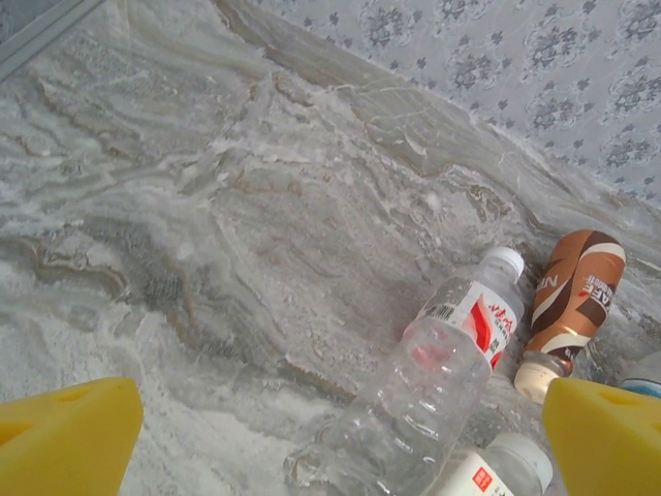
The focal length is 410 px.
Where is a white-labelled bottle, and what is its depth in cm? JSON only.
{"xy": [388, 444], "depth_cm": 21.5}
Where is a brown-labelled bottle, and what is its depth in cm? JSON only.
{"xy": [576, 286], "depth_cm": 33.5}
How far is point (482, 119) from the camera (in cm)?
50.1
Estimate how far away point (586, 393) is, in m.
0.079
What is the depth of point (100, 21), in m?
0.369
